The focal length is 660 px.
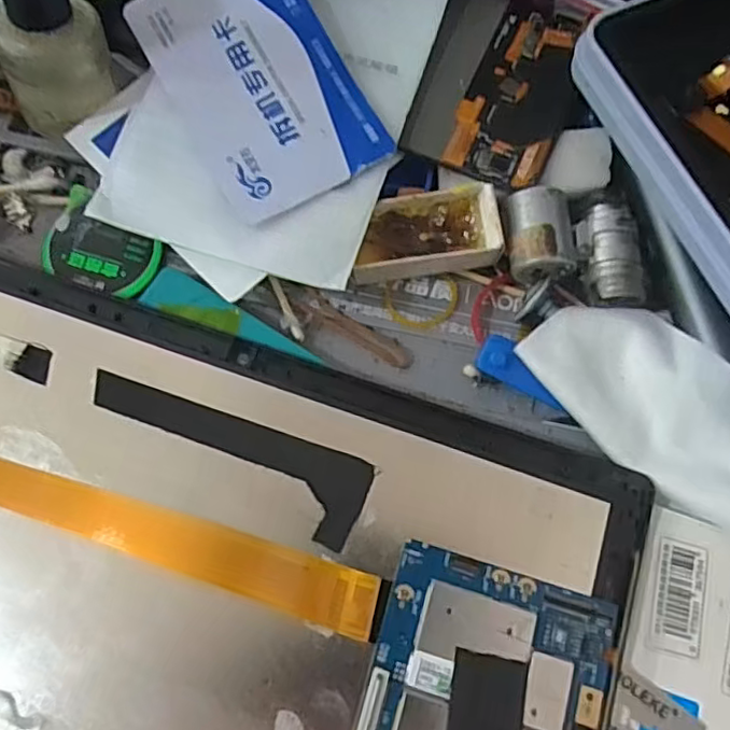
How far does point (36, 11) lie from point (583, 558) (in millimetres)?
215

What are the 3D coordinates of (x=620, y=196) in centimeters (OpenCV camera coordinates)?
(8.0, -5.3, 20.5)

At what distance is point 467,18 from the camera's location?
0.721 ft

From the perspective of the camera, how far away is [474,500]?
0.581 ft

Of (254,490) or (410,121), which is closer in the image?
(254,490)

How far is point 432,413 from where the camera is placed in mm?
187

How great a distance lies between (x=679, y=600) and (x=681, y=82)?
142 millimetres

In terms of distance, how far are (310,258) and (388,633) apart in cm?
10.4

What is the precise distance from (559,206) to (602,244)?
0.058 feet

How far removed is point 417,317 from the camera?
211mm

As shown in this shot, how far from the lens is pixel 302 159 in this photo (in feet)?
0.66

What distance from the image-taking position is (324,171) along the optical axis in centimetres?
20.0

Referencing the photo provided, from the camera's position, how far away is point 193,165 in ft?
0.66

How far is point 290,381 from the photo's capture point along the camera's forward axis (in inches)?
7.44

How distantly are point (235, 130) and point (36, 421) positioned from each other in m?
0.10

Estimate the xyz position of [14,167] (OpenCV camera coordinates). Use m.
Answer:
(-0.118, -0.066, 0.218)

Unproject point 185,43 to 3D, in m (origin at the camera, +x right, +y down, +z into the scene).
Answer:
(-0.057, -0.102, 0.206)

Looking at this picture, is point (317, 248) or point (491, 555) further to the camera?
point (317, 248)

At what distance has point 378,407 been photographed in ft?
0.61

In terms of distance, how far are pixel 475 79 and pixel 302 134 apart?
61 mm

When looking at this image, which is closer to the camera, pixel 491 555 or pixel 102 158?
pixel 491 555
